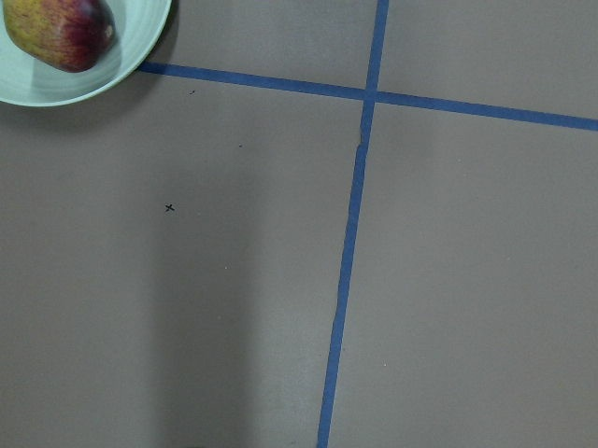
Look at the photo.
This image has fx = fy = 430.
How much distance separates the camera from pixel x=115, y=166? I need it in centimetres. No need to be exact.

39 centimetres from the camera.

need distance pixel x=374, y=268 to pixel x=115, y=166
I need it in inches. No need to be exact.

Roughly 10 inches in a straight line.

